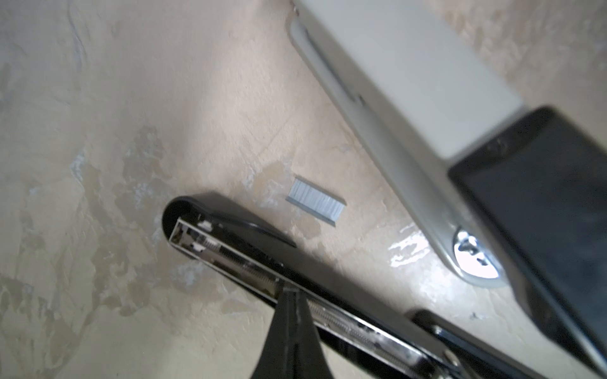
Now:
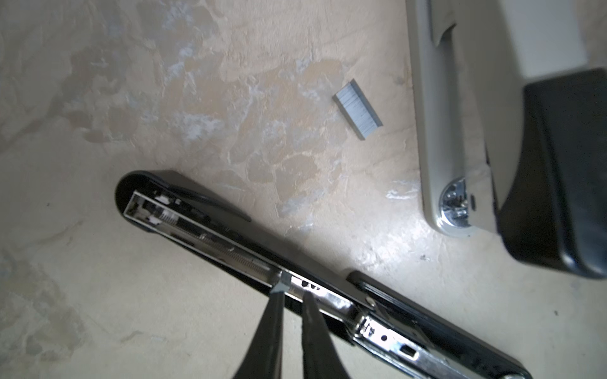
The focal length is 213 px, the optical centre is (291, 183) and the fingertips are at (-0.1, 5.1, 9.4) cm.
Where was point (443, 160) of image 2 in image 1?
[433, 210]
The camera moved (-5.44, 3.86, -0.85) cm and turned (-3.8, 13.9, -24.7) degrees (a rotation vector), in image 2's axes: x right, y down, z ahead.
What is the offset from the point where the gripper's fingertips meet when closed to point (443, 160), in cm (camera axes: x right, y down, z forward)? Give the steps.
Match in image 1: (433, 210)
Lens distortion: small
Corrected for the turn = (433, 210) rotated by (3.8, -13.9, 24.7) degrees = (350, 234)
Shift in x = 350 - 443 = -93 px
Pixels from centre = 350 - 291 = 59 px
Depth = (focal length * move right - pixels from centre * move ahead) / shift = (213 * (-5.44) - 59 * (-0.85)) / (-93) = (-1158.72 - (-50.15)) / (-93) = -1108.57 / (-93) = 11.9 cm
Right of the camera = (x - centre x) * depth / focal length = (443 - 291) * 11.9 / 213 = 8.5 cm
Down from the camera = (y - centre y) * depth / focal length = (160 - 183) * 11.9 / 213 = -1.3 cm
From the fingertips = (right, down, depth) - fingertips = (8.5, -1.3, 11.9) - (-0.1, 5.1, 9.4) = (8.6, -6.4, 2.5) cm
Is that point where the fingertips would close? no
